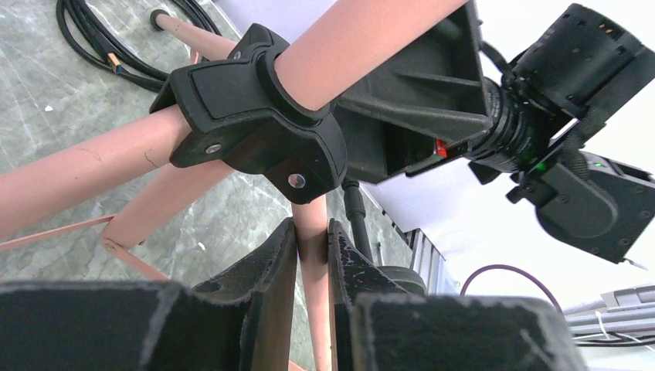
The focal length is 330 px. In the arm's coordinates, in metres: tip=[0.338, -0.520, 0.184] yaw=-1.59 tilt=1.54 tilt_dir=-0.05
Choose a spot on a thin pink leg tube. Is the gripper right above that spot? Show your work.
Thin pink leg tube: pixel (49, 185)
Going straight down, the gripper lands at: (155, 305)
Error right in the picture ≈ -0.090 m
Error up in the picture ≈ -0.028 m, ignoring height (the point only appears above the landing spot because of the viewpoint)
Picture right, in the arm's axes = (cos(yaw), sin(yaw)) = (cos(-1.59), sin(-1.59)) = (-0.019, -1.000)
Picture up, in the arm's axes = (-sin(yaw), cos(yaw)) = (1.000, -0.019)
Move = error right × picture right + error up × picture up = -0.090 × (-0.019, -1.000) + (-0.028) × (1.000, -0.019) = (-0.026, 0.091) m
New position = tip + move = (0.338, -0.520) + (-0.026, 0.091) = (0.312, -0.429) m
Distance to move = √((-0.026)² + 0.091²) = 0.095 m
Lined up (within 0.02 m)? 0.095 ≥ 0.02, so no
